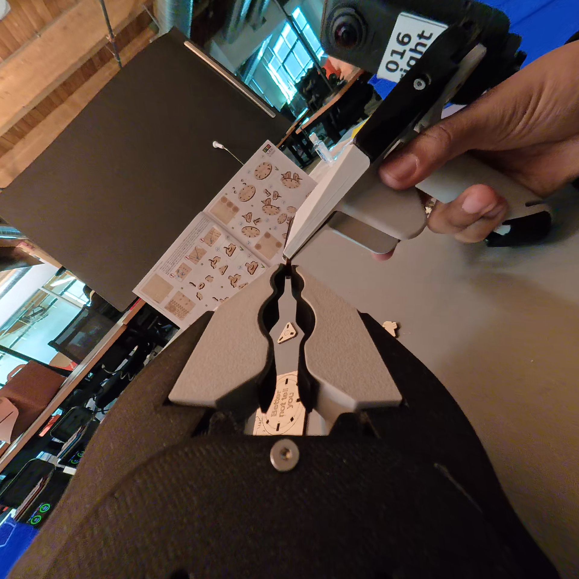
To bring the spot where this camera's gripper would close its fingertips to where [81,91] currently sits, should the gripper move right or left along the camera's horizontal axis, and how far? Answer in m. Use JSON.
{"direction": "left", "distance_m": 3.394}

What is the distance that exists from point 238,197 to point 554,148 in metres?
0.385

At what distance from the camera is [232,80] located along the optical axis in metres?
0.457

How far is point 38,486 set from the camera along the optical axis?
43.4 cm

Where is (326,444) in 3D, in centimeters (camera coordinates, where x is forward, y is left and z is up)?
(5.2, -0.8, -3.3)

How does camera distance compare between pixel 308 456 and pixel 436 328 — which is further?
pixel 436 328

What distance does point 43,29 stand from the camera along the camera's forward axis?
2923 mm

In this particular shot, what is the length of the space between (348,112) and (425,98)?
113.08 inches

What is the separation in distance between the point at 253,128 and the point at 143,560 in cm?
54.5

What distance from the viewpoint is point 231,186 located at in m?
0.426

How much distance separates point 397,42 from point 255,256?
31.6 cm

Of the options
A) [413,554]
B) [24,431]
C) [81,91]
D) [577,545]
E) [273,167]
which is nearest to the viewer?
[413,554]

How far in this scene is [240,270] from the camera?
422mm

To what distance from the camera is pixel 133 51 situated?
3951 millimetres

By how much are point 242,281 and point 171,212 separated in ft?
0.567

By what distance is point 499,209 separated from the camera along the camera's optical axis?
0.445 ft

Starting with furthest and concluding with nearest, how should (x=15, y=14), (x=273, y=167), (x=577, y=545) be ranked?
(x=15, y=14) → (x=273, y=167) → (x=577, y=545)

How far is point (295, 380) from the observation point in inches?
9.15

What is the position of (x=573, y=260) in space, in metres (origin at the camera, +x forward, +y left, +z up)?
(0.140, -0.164, 0.017)

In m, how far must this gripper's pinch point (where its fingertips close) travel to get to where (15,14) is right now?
4.817

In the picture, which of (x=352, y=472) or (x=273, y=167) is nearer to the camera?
(x=352, y=472)

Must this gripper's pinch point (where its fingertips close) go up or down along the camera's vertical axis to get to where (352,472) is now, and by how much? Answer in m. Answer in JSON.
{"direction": "down", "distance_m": 0.050}

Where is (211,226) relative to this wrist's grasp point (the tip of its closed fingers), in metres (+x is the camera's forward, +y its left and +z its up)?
(0.262, 0.133, 0.092)

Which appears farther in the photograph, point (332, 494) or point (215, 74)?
point (215, 74)

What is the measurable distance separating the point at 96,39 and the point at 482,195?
16.683ft

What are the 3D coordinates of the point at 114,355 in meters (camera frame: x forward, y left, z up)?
(1.754, 1.266, -0.480)

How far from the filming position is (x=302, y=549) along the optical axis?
39 millimetres
